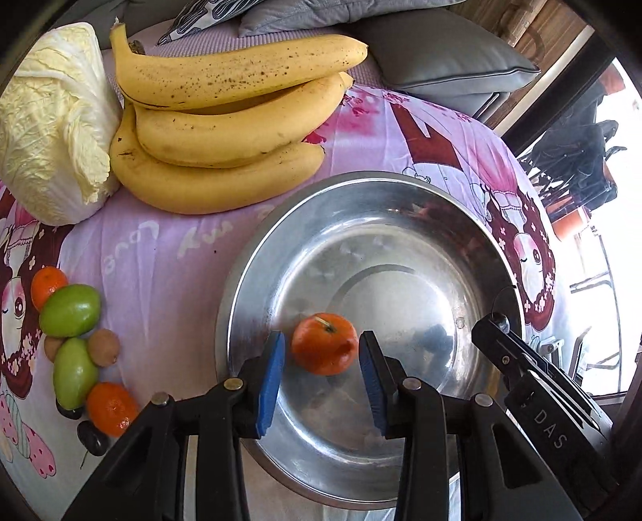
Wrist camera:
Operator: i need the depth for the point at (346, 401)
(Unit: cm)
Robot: 14.7 cm
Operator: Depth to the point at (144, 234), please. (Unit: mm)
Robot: 146 mm
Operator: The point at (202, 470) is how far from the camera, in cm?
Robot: 4.1 cm
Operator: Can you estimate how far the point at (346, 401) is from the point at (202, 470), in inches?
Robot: 4.8 in
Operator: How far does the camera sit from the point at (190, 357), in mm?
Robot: 134 mm
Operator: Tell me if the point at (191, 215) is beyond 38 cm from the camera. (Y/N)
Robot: N
